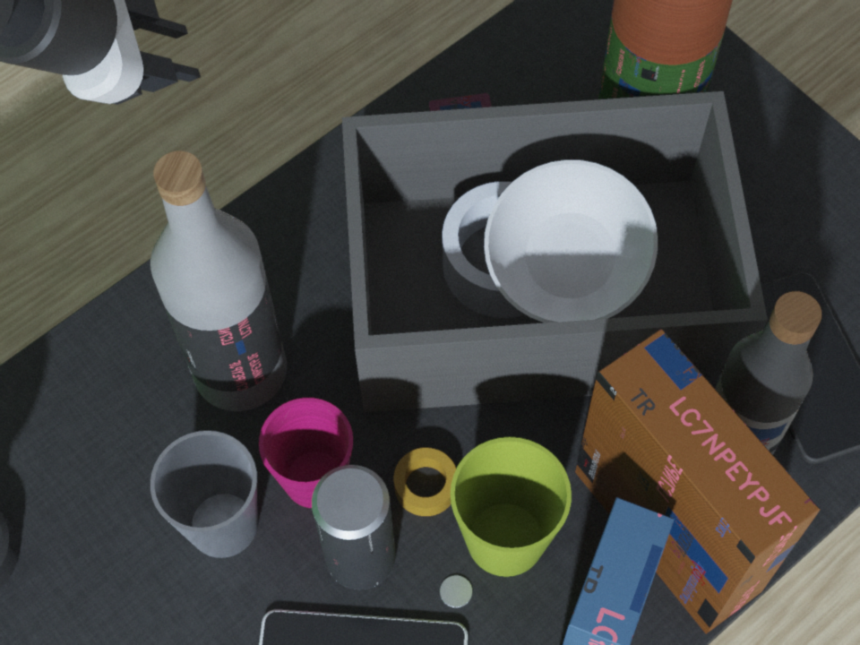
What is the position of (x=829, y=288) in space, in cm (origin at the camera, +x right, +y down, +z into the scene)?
(33.0, -2.8, 121.1)

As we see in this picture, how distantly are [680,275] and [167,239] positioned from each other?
449mm

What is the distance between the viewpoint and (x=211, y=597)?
1104 mm

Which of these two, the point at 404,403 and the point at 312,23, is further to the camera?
the point at 312,23

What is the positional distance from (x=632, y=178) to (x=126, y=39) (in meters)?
0.491

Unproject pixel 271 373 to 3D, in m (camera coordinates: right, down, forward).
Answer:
(-0.123, 0.039, 1.142)

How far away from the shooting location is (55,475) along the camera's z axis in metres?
1.148

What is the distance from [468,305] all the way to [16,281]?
2.992ft

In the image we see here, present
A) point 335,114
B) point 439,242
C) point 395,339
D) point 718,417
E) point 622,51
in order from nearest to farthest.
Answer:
1. point 718,417
2. point 395,339
3. point 622,51
4. point 439,242
5. point 335,114

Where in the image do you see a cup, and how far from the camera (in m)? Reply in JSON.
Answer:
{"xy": [510, 503], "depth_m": 1.128}

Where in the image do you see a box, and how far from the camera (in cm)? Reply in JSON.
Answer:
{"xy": [692, 477], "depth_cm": 93.5}

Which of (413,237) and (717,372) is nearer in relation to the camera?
(717,372)

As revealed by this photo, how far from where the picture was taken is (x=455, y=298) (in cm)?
120.7

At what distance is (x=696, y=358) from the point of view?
1.120m

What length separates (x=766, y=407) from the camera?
101.4cm

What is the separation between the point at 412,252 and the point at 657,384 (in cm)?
32.6

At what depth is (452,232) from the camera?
117.9 centimetres

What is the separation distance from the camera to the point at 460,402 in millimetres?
1164

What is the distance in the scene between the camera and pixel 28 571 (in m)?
1.114
